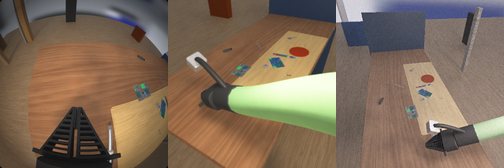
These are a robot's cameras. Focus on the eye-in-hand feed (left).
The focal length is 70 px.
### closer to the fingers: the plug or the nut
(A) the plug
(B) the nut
B

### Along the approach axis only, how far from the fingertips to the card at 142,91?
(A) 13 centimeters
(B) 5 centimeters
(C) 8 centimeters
C

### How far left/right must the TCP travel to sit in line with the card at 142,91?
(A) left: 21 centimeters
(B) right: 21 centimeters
B

